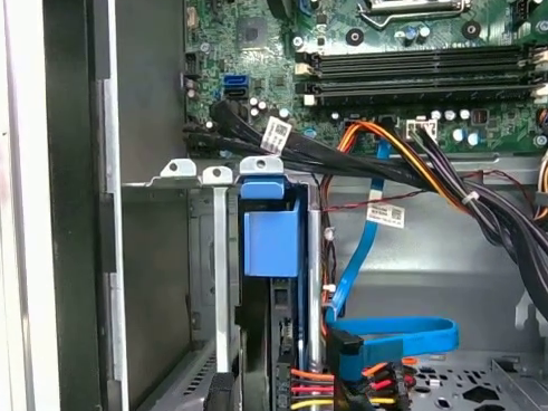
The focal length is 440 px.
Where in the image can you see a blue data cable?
(394, 341)

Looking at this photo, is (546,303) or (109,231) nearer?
(109,231)

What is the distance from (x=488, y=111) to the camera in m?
0.29

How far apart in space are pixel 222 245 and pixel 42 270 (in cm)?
25.8

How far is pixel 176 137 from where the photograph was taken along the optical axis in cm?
29.9

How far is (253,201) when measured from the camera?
0.18 meters

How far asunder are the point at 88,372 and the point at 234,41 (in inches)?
9.42

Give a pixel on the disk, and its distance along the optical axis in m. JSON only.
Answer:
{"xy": [269, 240], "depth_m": 0.178}

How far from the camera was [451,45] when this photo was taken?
29.9 centimetres

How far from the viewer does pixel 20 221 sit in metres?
0.37

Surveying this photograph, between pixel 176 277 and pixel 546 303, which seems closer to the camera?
pixel 546 303

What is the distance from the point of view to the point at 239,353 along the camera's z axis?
185 mm

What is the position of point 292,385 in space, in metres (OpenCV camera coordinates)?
(0.008, 0.073, 0.177)

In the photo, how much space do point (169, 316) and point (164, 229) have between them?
5.7 centimetres

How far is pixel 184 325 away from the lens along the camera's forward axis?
1.030 ft

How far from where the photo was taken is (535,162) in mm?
303

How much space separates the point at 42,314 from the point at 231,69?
258 mm

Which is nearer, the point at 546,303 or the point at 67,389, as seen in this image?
the point at 67,389

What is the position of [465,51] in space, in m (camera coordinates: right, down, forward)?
(0.124, -0.099, 0.292)
